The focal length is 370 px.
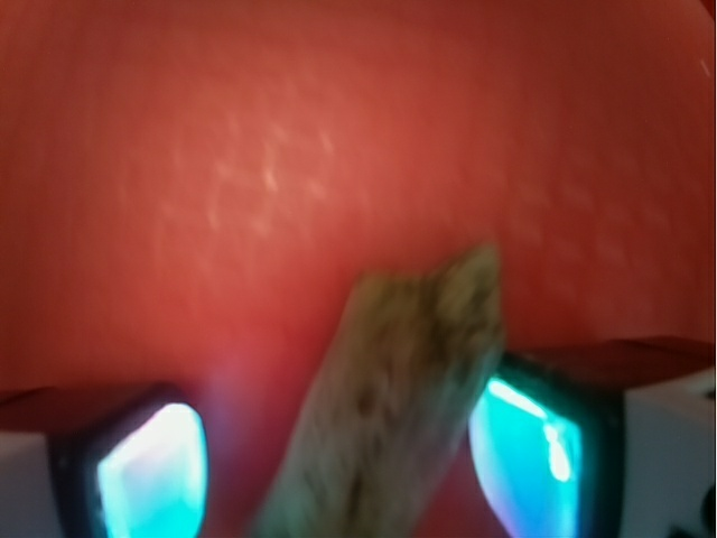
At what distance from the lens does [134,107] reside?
0.06m

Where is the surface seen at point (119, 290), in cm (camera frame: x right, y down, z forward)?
(-3.8, 0.3, 6.3)

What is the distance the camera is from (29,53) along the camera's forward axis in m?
0.06

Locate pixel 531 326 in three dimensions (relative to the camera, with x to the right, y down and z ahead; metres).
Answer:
(0.033, 0.009, 0.064)

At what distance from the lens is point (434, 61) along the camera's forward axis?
0.06m

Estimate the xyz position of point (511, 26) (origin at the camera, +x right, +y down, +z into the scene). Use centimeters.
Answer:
(3.1, -4.5, 6.3)

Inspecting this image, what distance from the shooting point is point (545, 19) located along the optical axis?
0.206ft

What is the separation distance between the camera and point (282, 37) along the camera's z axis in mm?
62

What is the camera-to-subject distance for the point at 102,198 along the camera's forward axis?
62 mm

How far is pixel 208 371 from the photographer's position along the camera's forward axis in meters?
0.06

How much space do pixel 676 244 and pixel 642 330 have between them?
1.7 cm

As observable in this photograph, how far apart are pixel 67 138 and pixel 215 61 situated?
0.03 m

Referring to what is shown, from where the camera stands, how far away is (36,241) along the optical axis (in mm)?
63

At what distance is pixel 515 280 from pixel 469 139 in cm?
2.6

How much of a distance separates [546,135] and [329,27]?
1.67 inches

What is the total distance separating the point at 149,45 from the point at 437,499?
0.315 ft

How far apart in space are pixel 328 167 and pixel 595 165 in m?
0.05

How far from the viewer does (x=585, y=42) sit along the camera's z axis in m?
0.06
